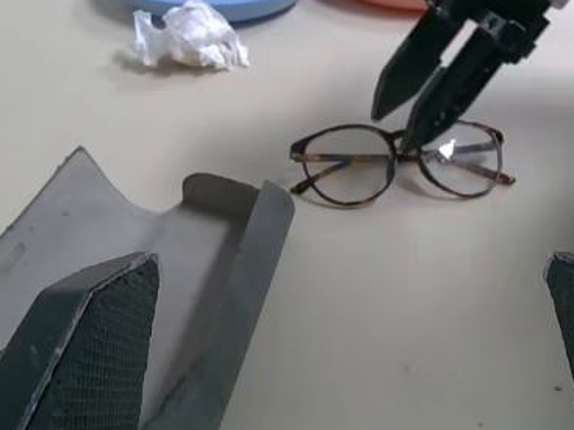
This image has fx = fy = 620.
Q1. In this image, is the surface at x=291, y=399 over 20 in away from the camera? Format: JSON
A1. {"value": false}

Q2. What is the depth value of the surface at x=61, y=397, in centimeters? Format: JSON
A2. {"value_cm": 6.5}

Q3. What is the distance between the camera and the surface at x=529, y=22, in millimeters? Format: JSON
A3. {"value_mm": 299}

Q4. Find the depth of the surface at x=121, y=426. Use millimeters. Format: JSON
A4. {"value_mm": 82}

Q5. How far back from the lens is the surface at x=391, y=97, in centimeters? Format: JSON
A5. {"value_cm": 36.1}

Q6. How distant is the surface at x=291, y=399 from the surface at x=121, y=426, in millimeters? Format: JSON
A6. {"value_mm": 164}

